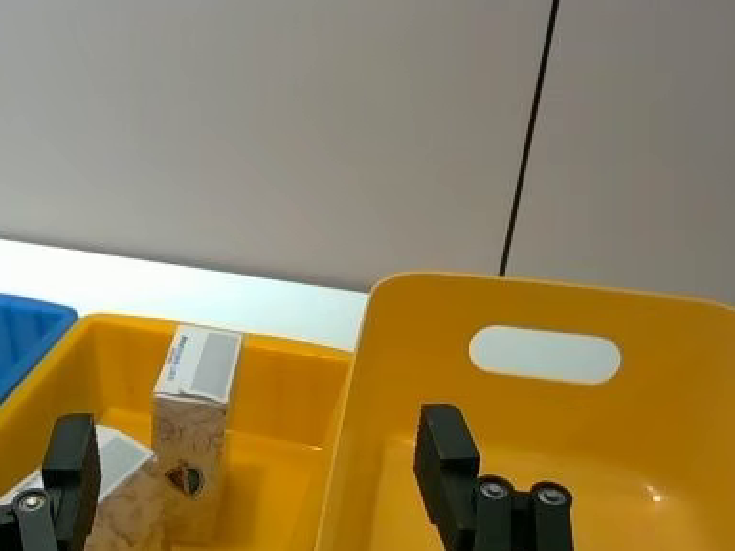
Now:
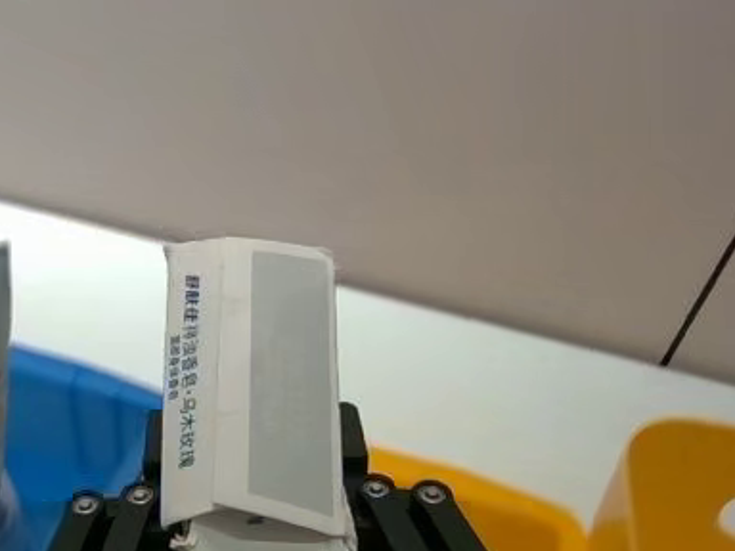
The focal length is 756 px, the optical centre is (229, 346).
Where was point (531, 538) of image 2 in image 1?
[323, 378]
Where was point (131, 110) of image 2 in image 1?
[63, 153]
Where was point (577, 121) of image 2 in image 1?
[368, 121]
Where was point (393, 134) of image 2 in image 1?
[248, 148]
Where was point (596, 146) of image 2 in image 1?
[385, 137]
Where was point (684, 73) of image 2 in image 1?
[426, 77]
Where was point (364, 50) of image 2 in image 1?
[217, 87]
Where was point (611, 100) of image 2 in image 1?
[386, 102]
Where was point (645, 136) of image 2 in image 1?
[415, 125]
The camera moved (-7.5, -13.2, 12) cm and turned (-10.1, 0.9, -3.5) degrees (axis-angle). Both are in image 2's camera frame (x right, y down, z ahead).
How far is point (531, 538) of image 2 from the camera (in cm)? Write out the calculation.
Same point in image 1: (323, 378)
Lens distortion: small
Without the rotation = (323, 378) rotated by (10.1, -0.9, 3.5) degrees = (314, 250)
Shift in y = 250 - 538 = -288 px
Pixels from centre = 250 - 346 = -96 px
Depth = (focal length · move down - pixels from centre · move ahead) / shift = (756 · (-13.2) - (-96) · 12) / (-288) = (-9979.2 - (-1152)) / (-288) = -8827.2 / (-288) = 30.7 cm
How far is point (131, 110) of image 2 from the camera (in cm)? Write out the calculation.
Same point in image 1: (63, 153)
Lens distortion: small
Without the rotation = (63, 153) rotated by (10.1, -0.9, 3.5) degrees = (56, -9)
Shift in y = -9 - 110 = -119 px
Pixels from centre = -9 - 346 = -355 px
Depth = (focal length · move down - pixels from centre · move ahead) / shift = (756 · (-13.2) - (-355) · 12) / (-119) = (-9979.2 - (-4260)) / (-119) = -5719.2 / (-119) = 48.1 cm
